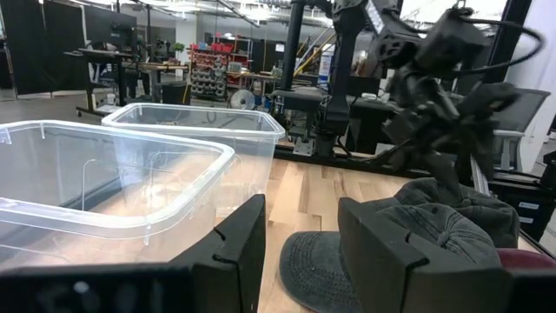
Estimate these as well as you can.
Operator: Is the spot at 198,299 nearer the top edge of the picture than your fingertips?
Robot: No.
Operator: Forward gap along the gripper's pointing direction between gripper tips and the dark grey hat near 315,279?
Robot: The remaining forward travel before the fingers are even with the dark grey hat near 315,279 is 0.159 metres.
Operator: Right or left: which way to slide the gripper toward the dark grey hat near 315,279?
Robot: To reach the dark grey hat near 315,279, the hand has to go right.
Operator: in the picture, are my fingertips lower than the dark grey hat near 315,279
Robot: No.
